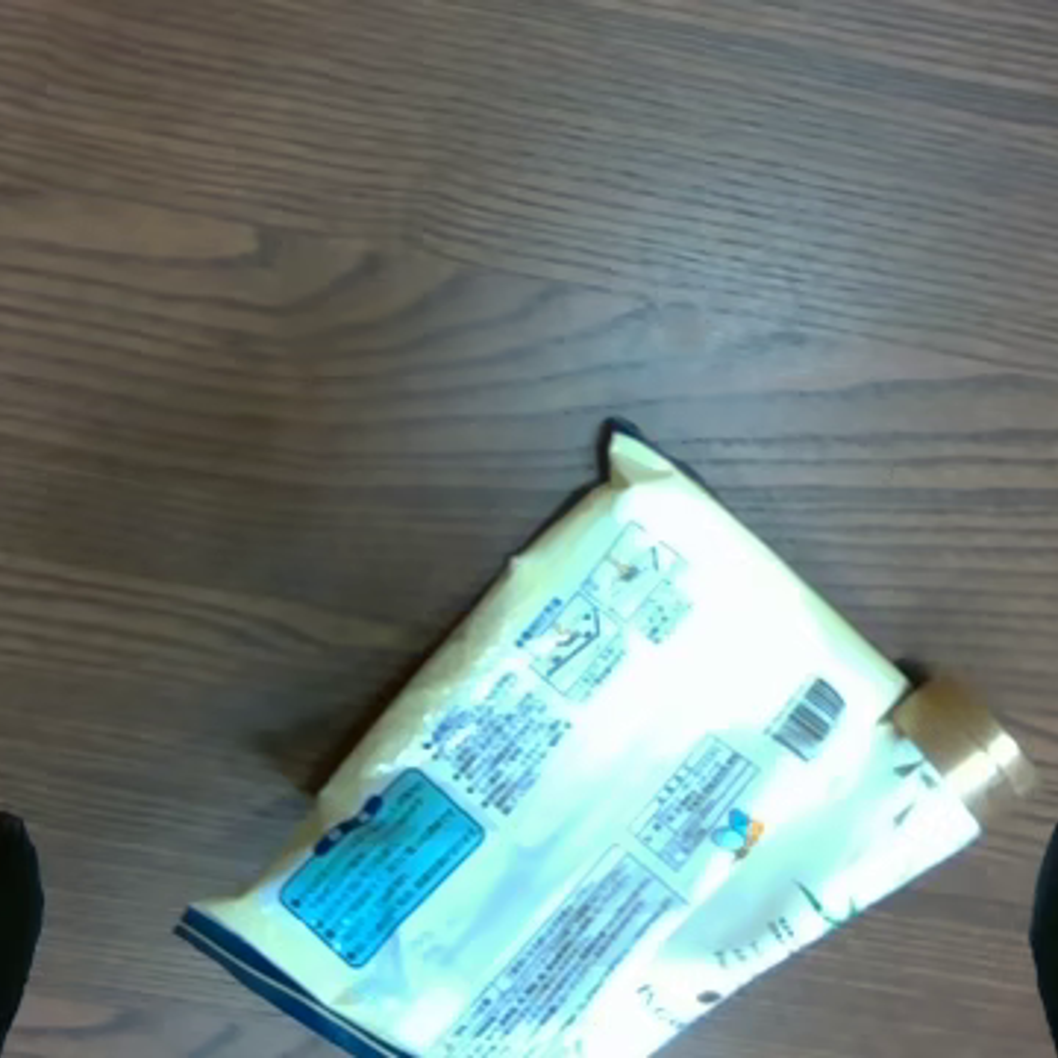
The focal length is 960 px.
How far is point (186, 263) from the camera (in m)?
0.316
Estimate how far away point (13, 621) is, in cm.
33.0
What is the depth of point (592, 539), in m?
0.316
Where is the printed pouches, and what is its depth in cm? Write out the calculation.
Position in the image: (609, 768)
Edges: (418, 677), (763, 975)
Size in the image = sqrt((763 - 418)^2 + (975 - 677)^2) = 456 px
True size ≈ 14.9 cm
Depth = focal length * true size / size in the image = 960 * 14.9 / 456 = 31.4 cm
